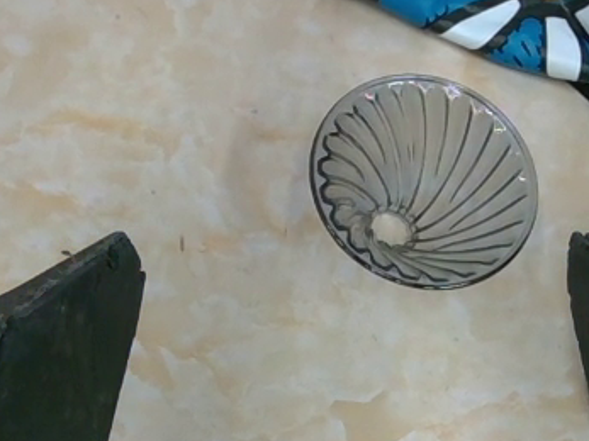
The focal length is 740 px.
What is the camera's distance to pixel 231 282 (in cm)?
39.8

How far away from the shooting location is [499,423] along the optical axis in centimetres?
38.6

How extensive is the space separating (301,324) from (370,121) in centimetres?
11.4

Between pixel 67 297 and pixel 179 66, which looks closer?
pixel 67 297

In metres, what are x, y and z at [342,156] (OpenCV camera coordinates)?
(0.024, -0.031, 0.356)

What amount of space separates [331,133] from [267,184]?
0.279 ft

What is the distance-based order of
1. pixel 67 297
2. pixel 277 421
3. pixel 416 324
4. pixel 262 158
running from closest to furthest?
pixel 67 297 < pixel 277 421 < pixel 416 324 < pixel 262 158

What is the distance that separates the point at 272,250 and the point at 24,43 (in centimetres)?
19.2

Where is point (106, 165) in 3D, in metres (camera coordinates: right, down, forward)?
(-0.104, -0.031, 0.415)

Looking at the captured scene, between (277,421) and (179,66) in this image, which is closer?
(277,421)

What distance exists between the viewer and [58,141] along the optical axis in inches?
16.43

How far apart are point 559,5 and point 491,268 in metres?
0.227

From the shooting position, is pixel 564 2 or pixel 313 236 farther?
pixel 564 2

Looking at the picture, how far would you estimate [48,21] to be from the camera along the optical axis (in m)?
0.445

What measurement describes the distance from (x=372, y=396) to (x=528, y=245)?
129 millimetres

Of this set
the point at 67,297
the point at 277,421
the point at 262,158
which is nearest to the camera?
the point at 67,297

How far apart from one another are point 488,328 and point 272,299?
0.393 feet

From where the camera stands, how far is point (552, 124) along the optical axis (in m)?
0.457

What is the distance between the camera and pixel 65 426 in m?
0.117

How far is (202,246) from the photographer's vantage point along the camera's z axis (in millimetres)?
404

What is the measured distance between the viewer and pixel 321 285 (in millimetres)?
403

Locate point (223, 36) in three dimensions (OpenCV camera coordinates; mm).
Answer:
(-44, -115, 455)

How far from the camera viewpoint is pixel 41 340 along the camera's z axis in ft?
0.352
